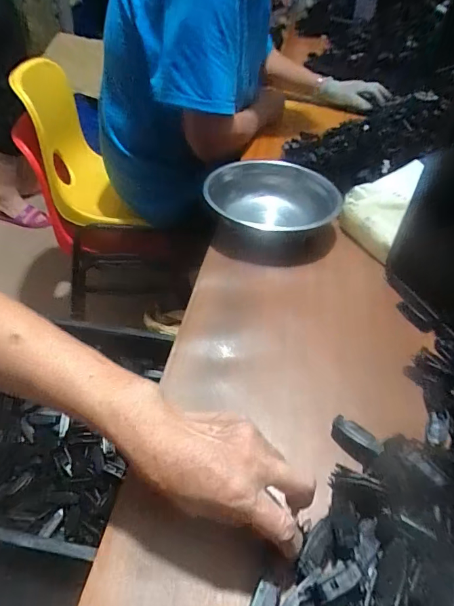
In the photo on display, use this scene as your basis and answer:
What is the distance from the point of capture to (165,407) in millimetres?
296

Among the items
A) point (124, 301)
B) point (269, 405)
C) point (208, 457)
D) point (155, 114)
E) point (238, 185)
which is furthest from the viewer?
point (124, 301)

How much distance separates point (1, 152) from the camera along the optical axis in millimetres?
1697

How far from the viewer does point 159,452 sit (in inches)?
10.70

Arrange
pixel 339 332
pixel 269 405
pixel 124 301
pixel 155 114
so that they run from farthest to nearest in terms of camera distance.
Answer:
pixel 124 301
pixel 155 114
pixel 339 332
pixel 269 405

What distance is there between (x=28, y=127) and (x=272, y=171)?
52.2cm

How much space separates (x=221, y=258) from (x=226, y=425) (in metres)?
0.32

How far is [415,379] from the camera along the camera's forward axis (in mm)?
425

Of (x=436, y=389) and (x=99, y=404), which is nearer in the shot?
(x=99, y=404)

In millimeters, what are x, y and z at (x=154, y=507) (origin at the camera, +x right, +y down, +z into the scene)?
(-60, 169, 329)

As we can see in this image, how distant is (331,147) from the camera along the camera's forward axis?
850 millimetres

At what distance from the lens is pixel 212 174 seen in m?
0.66

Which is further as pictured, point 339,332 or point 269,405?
point 339,332

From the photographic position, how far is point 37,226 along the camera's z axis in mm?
1713

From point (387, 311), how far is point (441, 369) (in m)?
0.11

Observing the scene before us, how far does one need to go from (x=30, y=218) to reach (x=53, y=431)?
4.085ft

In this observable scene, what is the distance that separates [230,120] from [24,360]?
2.093 feet

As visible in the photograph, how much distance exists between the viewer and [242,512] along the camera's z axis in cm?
25.6

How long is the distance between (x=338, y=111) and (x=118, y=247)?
0.75m

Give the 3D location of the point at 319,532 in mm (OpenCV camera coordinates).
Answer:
(70, 175, 303)

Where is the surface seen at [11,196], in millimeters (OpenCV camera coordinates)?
(-941, -466, 1734)

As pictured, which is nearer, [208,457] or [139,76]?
[208,457]

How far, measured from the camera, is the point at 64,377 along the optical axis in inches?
11.26
